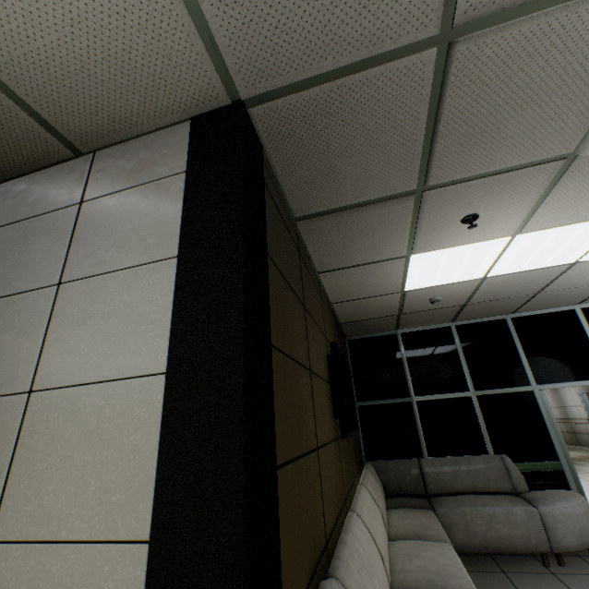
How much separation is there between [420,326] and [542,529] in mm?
3098

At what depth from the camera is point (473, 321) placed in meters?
5.48

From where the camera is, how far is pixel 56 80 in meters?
1.37

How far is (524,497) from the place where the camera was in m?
4.04

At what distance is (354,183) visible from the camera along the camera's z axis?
82.7 inches

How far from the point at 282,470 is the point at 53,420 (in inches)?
35.7

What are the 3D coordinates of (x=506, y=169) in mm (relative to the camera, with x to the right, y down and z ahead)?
(1510, -892, 2105)

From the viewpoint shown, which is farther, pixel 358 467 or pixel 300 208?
pixel 358 467

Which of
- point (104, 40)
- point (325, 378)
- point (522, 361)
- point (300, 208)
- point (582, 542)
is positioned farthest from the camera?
point (522, 361)

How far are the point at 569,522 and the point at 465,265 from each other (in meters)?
3.41

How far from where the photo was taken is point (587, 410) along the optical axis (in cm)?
1127

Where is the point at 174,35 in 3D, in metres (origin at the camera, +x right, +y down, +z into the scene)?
(-0.50, -1.09, 1.25)

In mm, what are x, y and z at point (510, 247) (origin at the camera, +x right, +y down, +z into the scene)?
(2286, -493, 3119)

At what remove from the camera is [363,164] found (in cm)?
195

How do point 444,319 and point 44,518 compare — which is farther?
point 444,319

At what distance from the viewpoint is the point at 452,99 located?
159cm

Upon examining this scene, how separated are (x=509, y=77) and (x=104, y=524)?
255 centimetres

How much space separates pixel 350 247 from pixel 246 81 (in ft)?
5.72

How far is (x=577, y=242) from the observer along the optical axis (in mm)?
3117

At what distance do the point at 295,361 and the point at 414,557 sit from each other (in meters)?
2.24

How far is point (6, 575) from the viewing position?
0.94 m

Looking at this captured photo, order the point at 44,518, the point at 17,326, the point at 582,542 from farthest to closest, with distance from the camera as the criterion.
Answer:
1. the point at 582,542
2. the point at 17,326
3. the point at 44,518

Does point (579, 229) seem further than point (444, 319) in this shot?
No
